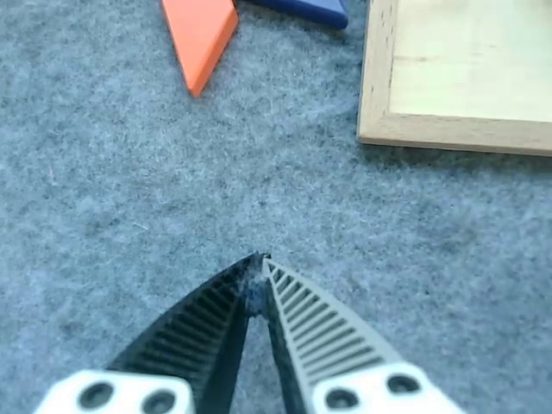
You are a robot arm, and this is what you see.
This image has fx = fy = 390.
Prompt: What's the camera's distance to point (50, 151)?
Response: 14.7 cm

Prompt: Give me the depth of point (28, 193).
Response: 14.6 cm

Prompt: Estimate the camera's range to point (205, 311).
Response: 10.0 cm

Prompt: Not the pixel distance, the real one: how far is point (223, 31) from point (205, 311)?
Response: 9.7 cm

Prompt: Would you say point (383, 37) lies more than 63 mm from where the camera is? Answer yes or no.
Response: Yes

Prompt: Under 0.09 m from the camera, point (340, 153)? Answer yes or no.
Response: No

